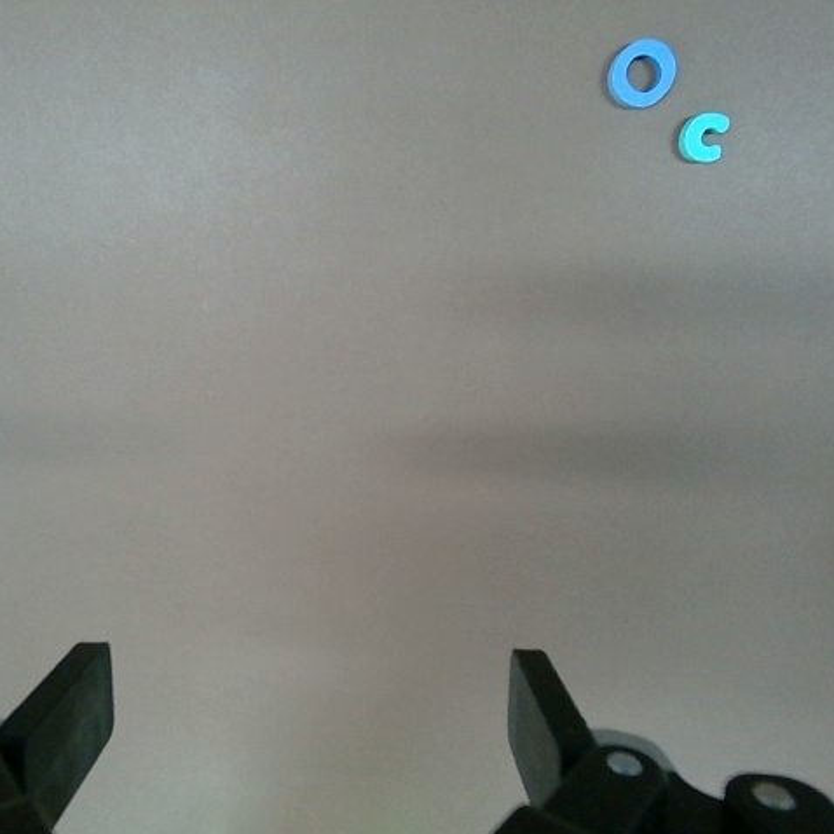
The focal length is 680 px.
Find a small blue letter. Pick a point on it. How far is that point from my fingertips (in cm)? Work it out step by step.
Where the fingertips would meet: at (312, 681), depth ~ 16.4 cm
Small blue letter: at (653, 51), depth ~ 35.8 cm
Ahead = object depth - fingertip depth = 35.8 - 16.4 = 19.4 cm
Right of the fingertips ~ 17.0 cm
Down from the fingertips ~ -26.2 cm
Distance = sqrt(ahead**2 + right**2 + down**2) = sqrt(19.4**2 + 17.0**2 + (-26.2)**2) = 36.8 cm
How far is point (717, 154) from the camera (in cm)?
36.9
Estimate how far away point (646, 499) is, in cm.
43.8
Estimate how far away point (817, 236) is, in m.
0.384
